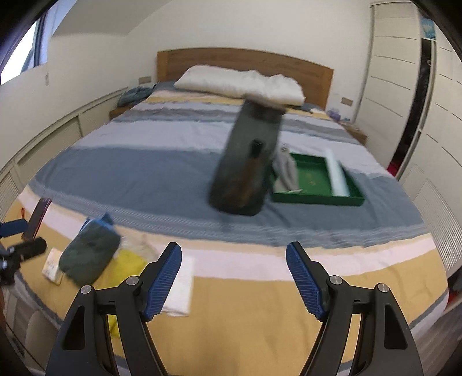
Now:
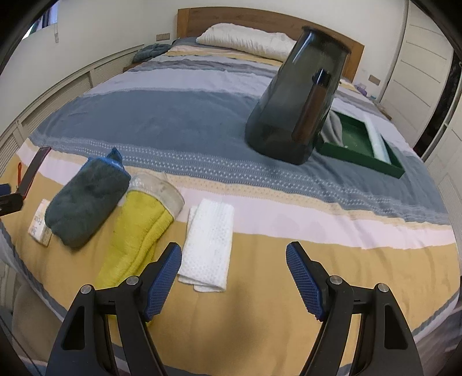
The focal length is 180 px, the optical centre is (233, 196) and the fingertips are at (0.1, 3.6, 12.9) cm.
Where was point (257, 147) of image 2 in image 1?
[216, 204]
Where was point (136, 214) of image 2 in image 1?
[126, 265]
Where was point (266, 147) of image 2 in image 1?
[224, 202]
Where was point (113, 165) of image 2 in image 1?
[107, 227]
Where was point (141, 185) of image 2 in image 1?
[128, 243]
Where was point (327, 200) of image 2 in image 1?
[273, 244]
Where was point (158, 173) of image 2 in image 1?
[139, 234]
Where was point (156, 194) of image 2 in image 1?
[139, 252]
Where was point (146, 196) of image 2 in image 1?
[132, 253]
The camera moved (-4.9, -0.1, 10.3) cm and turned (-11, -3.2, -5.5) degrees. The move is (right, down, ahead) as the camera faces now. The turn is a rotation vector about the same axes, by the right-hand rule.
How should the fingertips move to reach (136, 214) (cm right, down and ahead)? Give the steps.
Match in image 1: (126, 265)
Lens distortion: too large to triangulate
Depth ≈ 21.0 cm
Right of the camera ≈ -12.6 cm
Down from the camera ≈ 2.3 cm
Offset = (right, down, depth) - fingertips = (-12.6, 2.3, 21.0) - (0.1, 3.6, 12.9) = (-12.7, -1.3, 8.1) cm
Would the fingertips close on that exact spot? no
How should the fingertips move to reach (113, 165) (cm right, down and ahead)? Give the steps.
Match in image 1: (107, 227)
Lens distortion: too large to triangulate
Depth ≈ 23.9 cm
Right of the camera ≈ -19.3 cm
Down from the camera ≈ -5.0 cm
Offset = (right, down, depth) - fingertips = (-19.3, -5.0, 23.9) - (0.1, 3.6, 12.9) = (-19.4, -8.6, 11.0) cm
Would the fingertips close on that exact spot? no
